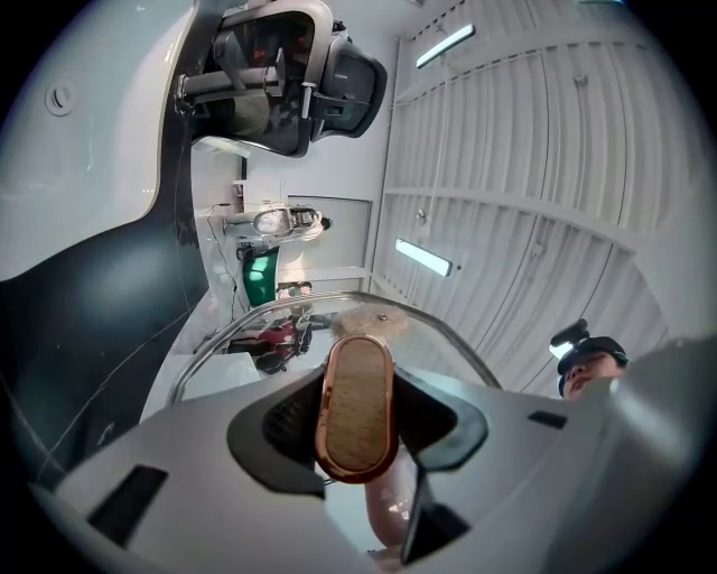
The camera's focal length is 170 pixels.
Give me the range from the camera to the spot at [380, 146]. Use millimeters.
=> 2780 mm
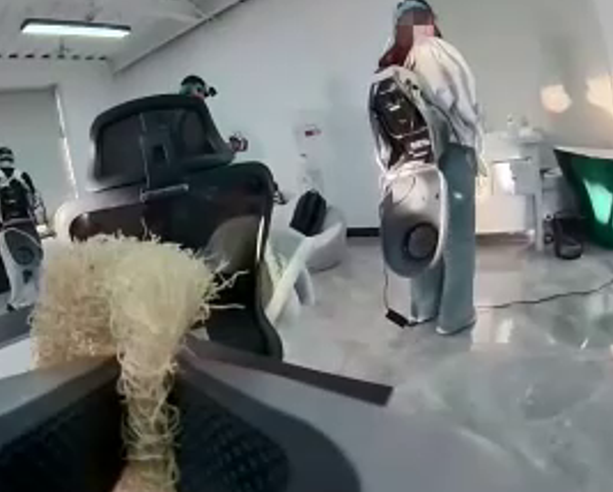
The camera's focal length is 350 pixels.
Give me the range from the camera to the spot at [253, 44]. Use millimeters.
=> 3337 mm
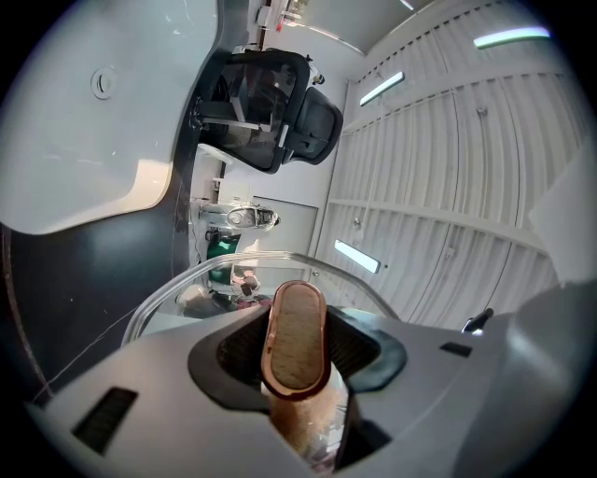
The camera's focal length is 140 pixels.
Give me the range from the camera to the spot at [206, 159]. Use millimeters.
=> 1789 mm
